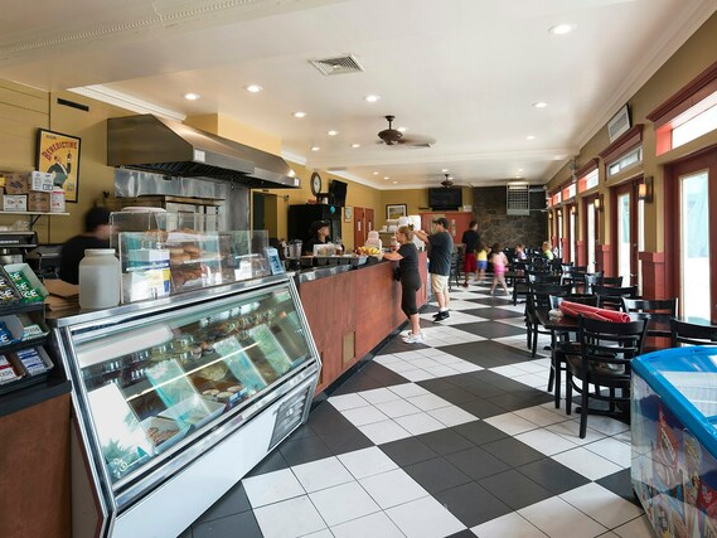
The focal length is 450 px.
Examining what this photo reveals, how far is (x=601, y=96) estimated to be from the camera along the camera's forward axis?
19.8 feet

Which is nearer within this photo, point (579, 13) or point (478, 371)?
point (579, 13)

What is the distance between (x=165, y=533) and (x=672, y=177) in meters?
5.60

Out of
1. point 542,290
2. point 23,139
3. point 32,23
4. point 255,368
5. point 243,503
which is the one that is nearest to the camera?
point 243,503

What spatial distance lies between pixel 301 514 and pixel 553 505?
1263 millimetres

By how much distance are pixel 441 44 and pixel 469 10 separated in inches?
53.2

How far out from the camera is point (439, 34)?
13.3ft

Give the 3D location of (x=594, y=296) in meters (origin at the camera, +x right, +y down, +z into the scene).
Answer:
(2.11, 0.25, 4.13)

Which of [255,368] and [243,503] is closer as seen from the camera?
[243,503]

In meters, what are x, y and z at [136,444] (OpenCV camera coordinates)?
(-0.88, 0.69, 1.77)

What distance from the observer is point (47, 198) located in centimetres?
432

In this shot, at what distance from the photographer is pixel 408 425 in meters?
3.27

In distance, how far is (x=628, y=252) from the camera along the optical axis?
272 inches

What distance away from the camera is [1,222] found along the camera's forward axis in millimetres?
4163

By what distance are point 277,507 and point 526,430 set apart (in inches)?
72.1

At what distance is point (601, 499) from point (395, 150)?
782 cm

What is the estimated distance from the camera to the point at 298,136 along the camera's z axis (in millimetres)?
7971

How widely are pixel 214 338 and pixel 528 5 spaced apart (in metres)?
2.85

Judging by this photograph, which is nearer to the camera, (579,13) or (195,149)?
(579,13)

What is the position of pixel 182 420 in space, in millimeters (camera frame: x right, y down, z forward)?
(-819, 700, 2074)

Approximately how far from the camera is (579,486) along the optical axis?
2478 millimetres

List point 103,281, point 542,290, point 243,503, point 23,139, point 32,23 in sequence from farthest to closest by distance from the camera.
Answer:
point 542,290 > point 23,139 > point 32,23 > point 243,503 > point 103,281

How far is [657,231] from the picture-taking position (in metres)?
5.06
